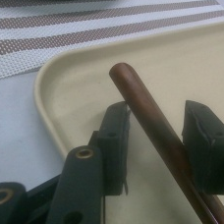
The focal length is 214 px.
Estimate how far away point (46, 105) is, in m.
0.11
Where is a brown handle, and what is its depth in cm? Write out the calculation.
Pixel: (148, 116)
Edges: (158, 153), (179, 140)
Apparent size = sqrt((179 - 158)**2 + (153 - 140)**2) = 25 px
Real size ~ 1.1 cm
Depth = focal length * real size / apparent size = 214 * 1.1 / 25 = 9.4 cm
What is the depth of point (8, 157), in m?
0.10
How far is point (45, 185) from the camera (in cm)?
6.4
